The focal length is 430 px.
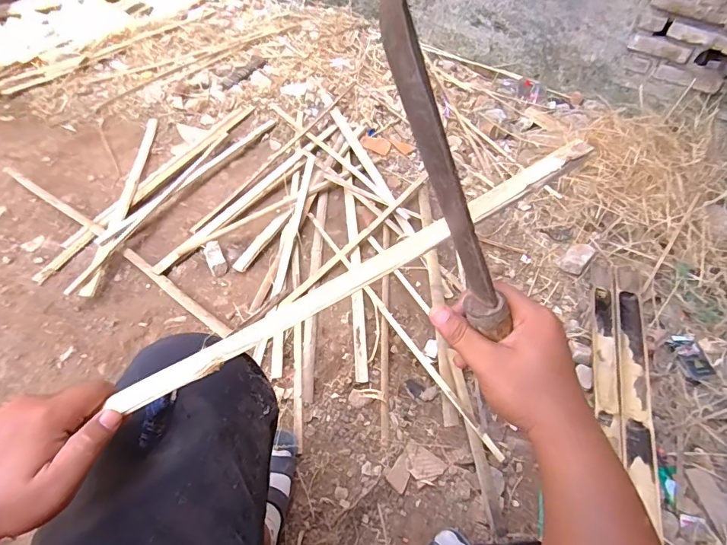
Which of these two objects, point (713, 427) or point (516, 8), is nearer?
point (713, 427)

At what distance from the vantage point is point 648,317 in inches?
41.30

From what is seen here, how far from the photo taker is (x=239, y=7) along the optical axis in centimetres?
215.9

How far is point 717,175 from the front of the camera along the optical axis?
1378 mm

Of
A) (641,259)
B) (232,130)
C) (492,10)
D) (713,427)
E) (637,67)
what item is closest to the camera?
(713,427)

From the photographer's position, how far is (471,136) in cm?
151.7

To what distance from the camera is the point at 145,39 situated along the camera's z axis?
1.835 meters

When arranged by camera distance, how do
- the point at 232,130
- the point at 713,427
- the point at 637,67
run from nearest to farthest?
1. the point at 713,427
2. the point at 232,130
3. the point at 637,67

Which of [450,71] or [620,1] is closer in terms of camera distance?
[620,1]

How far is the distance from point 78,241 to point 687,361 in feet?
4.943

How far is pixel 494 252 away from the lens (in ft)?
4.075

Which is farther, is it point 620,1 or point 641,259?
point 620,1

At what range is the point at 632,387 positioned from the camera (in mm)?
929

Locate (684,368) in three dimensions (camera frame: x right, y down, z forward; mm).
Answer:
(740, 222, 983)

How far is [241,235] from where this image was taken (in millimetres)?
1150

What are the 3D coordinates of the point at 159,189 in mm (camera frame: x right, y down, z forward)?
(-593, -242, 1239)

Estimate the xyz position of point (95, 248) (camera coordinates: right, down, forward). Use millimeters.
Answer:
(-668, -60, 1062)

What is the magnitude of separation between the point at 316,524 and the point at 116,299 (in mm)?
678

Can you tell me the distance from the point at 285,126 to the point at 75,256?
804 mm

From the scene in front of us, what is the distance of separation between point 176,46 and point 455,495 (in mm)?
1970

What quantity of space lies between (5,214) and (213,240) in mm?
570

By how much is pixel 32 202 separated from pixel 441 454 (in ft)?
4.072

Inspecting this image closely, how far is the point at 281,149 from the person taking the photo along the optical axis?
55.30 inches
